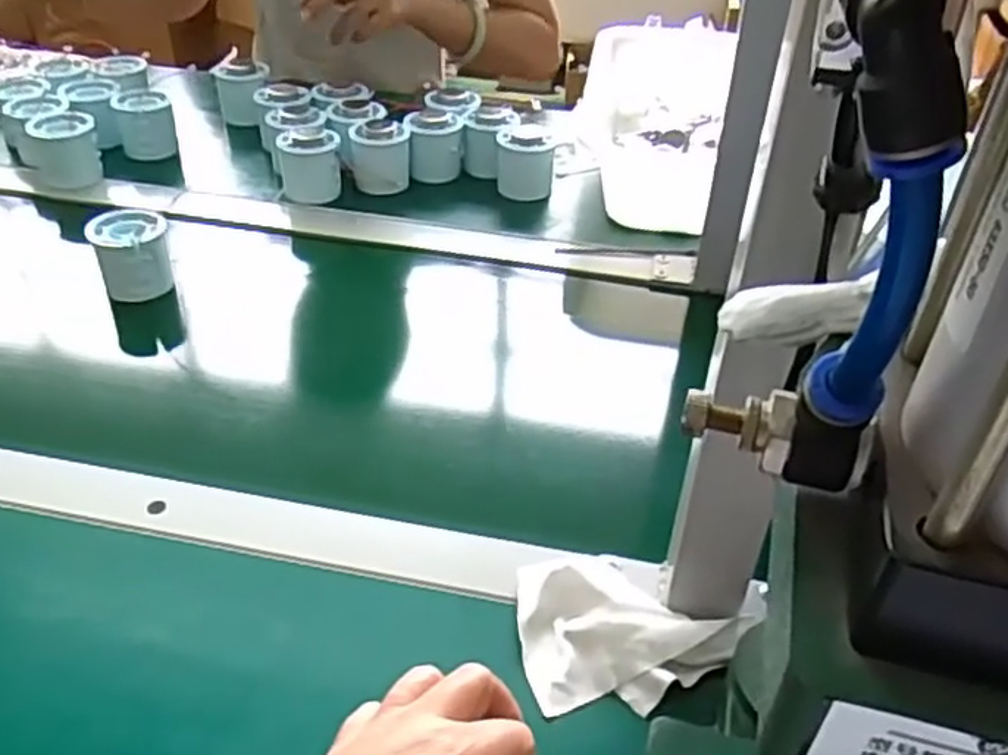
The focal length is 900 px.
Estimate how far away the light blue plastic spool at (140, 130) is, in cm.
88.3
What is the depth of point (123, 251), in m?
0.661
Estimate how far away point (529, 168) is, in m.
0.824
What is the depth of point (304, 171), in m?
0.794
